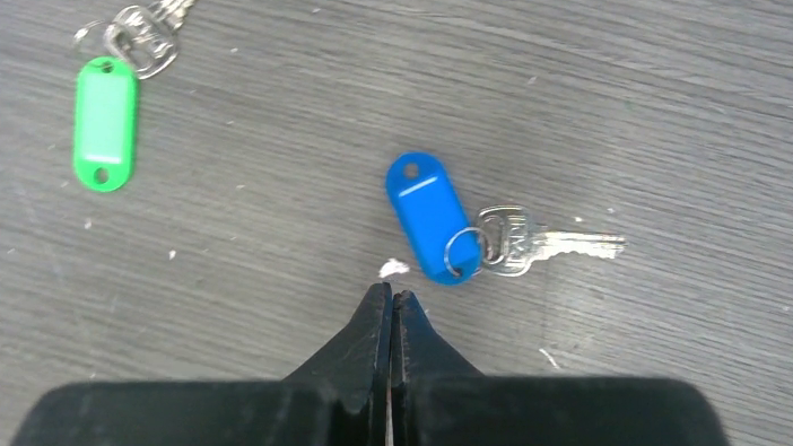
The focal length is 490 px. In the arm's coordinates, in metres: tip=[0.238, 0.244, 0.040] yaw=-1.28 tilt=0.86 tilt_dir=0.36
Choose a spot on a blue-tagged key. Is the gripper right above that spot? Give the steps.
Blue-tagged key: at (442, 238)
Going straight down, the gripper lands at: (399, 290)
Error right in the image ≈ 0.016 m
Error up in the image ≈ 0.018 m
Image right, in the arm's axes = (cos(yaw), sin(yaw)) = (cos(-1.28), sin(-1.28)) = (0.287, -0.958)
Image up, in the arm's axes = (-sin(yaw), cos(yaw)) = (0.958, 0.287)
Move = error right × image right + error up × image up = 0.016 × (0.287, -0.958) + 0.018 × (0.958, 0.287) = (0.022, -0.010) m
Goal = tip + move = (0.238, 0.244) + (0.022, -0.010) = (0.260, 0.234) m
Length of the move = √(0.022² + (-0.010)²) = 0.024 m
Lined up (within 0.02 m)? 0.024 ≥ 0.02, so no
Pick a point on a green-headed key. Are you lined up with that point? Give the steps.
Green-headed key: at (106, 84)
Going straight down, the gripper lands at: (399, 290)
Error right in the image ≈ -0.105 m
Error up in the image ≈ 0.075 m
Image right, in the arm's axes = (cos(yaw), sin(yaw)) = (cos(-1.28), sin(-1.28)) = (0.287, -0.958)
Image up, in the arm's axes = (-sin(yaw), cos(yaw)) = (0.958, 0.287)
Move = error right × image right + error up × image up = -0.105 × (0.287, -0.958) + 0.075 × (0.958, 0.287) = (0.042, 0.122) m
Goal = tip + move = (0.238, 0.244) + (0.042, 0.122) = (0.280, 0.366) m
Length of the move = √(0.042² + 0.122²) = 0.129 m
Lined up (within 0.02 m)? 0.129 ≥ 0.02, so no
